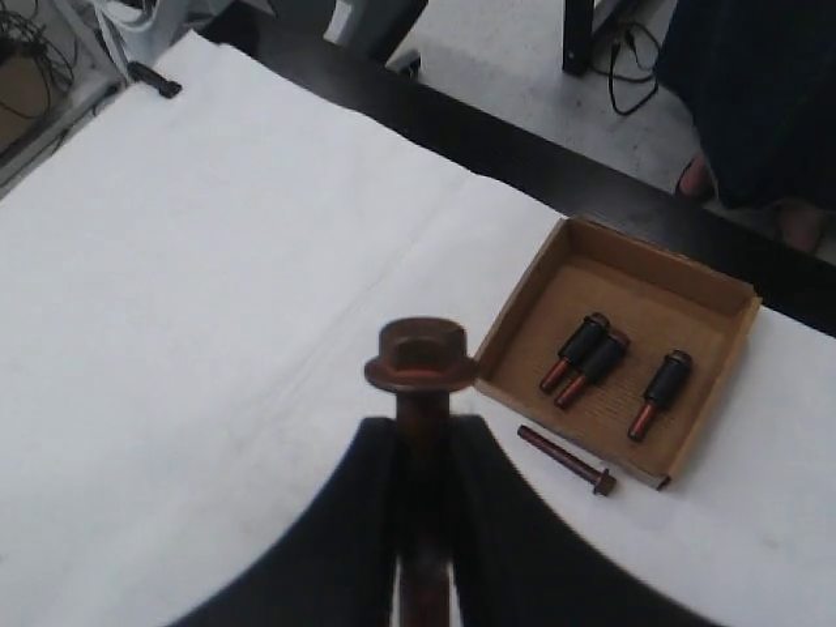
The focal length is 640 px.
The cardboard box at (672, 303) is roughly 6.1 inches across.
The stained white cloth at (213, 254) is at a depth of 23.8 inches.
